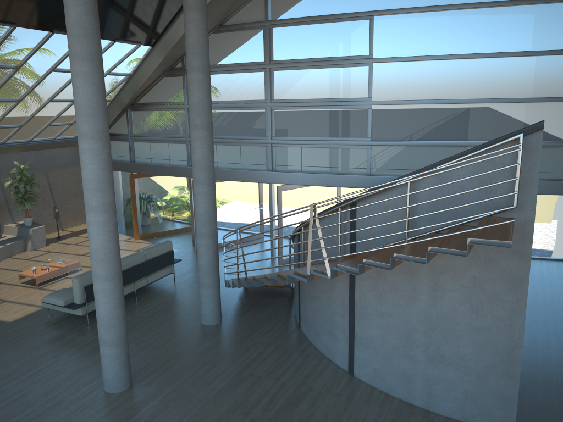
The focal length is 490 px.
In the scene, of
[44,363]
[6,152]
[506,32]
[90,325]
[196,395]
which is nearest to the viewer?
[196,395]

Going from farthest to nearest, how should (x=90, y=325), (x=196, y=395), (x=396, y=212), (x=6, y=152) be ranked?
(x=6, y=152) → (x=90, y=325) → (x=196, y=395) → (x=396, y=212)

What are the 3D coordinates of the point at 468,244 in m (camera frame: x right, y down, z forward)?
(1.65, 0.29, 4.30)

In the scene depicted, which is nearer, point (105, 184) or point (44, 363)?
point (105, 184)

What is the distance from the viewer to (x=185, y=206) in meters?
15.2

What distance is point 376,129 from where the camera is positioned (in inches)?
428

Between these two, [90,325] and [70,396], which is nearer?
[70,396]

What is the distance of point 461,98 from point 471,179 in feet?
17.8

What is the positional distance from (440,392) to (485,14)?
24.5ft

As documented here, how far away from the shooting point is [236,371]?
720cm

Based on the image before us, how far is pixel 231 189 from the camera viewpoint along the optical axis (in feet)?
44.2

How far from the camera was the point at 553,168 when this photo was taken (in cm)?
994

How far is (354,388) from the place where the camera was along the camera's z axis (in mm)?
6729

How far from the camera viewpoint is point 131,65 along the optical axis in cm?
1174

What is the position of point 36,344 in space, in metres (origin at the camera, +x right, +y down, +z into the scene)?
(-4.11, 2.23, 8.15)

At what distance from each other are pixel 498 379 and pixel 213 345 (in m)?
4.35

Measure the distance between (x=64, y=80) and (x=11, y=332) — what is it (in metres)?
5.56

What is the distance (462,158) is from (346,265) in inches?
67.5

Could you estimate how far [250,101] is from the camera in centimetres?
1197

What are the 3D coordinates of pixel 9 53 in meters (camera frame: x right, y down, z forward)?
(-4.98, -2.89, 8.94)

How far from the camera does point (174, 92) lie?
13.1m

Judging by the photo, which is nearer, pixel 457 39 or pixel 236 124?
pixel 457 39

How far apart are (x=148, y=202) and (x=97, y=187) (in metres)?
8.54
